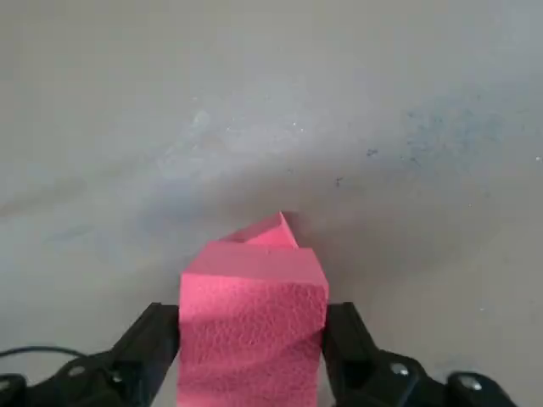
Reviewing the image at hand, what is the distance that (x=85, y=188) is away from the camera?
24.2cm

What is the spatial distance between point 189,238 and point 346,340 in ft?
0.55

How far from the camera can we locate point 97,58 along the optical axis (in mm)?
232

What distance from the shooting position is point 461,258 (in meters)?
0.26

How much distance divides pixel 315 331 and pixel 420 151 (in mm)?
177

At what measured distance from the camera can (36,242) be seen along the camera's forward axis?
24.5cm

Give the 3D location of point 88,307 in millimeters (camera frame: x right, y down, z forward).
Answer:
(-144, 78, 252)

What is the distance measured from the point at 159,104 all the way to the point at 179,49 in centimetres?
4.1

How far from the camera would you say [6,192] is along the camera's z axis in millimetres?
241

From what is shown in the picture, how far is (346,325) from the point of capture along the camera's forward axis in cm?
12.0

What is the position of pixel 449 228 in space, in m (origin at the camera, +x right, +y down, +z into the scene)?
(0.135, 0.017, 0.252)

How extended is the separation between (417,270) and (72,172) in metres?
0.27

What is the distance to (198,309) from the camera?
123 mm

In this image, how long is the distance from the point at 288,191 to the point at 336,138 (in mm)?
53

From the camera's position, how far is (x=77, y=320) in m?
0.25

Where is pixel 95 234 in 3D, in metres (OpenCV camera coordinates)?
(-0.135, 0.021, 0.246)

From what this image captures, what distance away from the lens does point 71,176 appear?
0.789 feet
